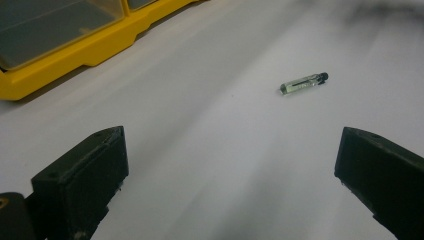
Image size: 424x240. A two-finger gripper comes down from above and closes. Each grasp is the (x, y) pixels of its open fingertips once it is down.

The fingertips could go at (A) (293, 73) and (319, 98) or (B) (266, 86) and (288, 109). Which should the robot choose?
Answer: A

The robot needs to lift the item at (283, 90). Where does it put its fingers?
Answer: [[293, 75], [314, 96]]

